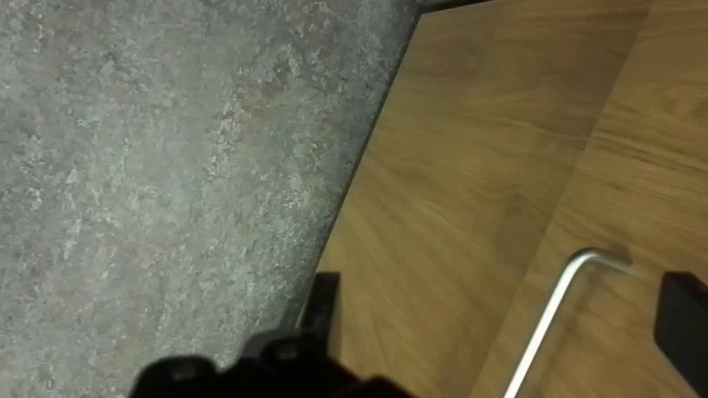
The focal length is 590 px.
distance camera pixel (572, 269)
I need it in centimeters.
28.5 cm.
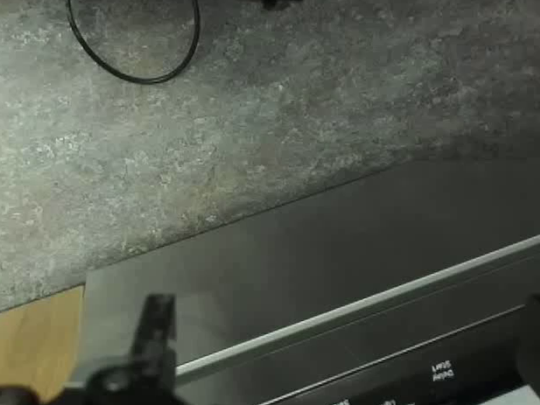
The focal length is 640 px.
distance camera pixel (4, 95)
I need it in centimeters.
107.7 cm.
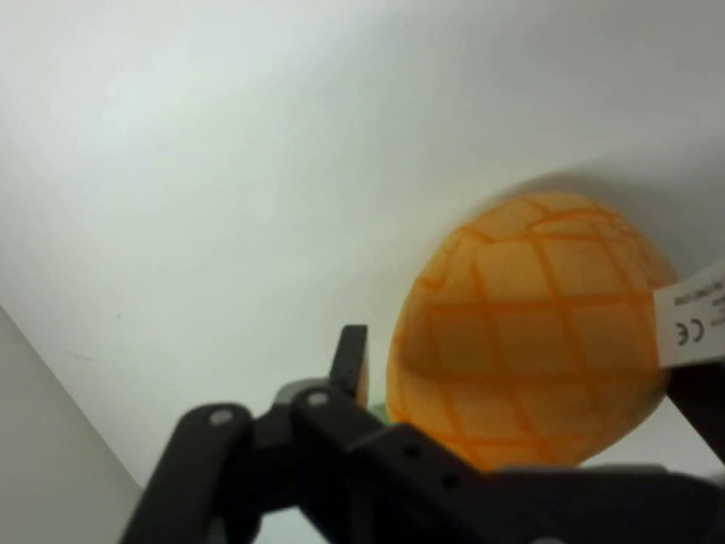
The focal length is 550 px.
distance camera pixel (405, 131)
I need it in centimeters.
18.9 cm.
